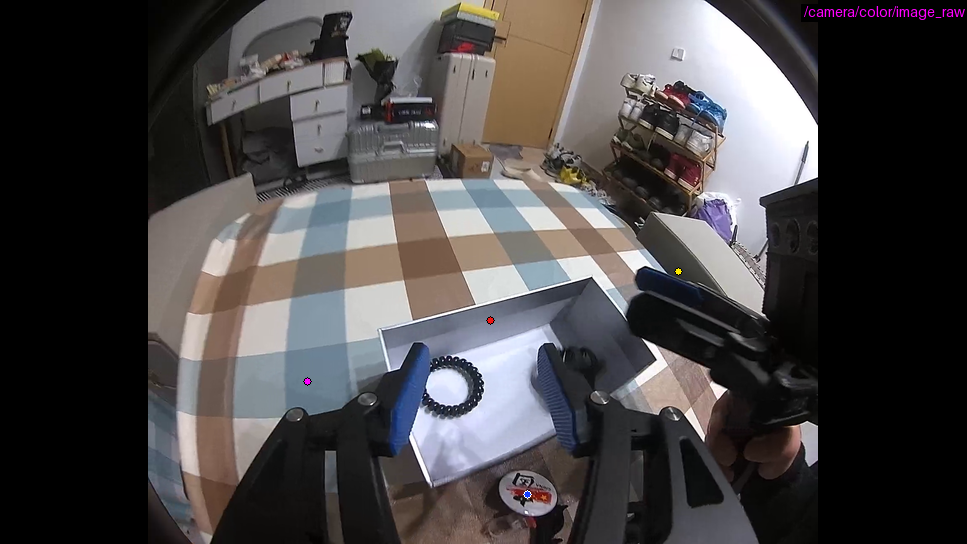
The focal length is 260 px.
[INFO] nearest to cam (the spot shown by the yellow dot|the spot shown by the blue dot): spot shown by the blue dot
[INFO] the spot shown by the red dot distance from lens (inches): 8
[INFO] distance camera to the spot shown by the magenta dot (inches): 7
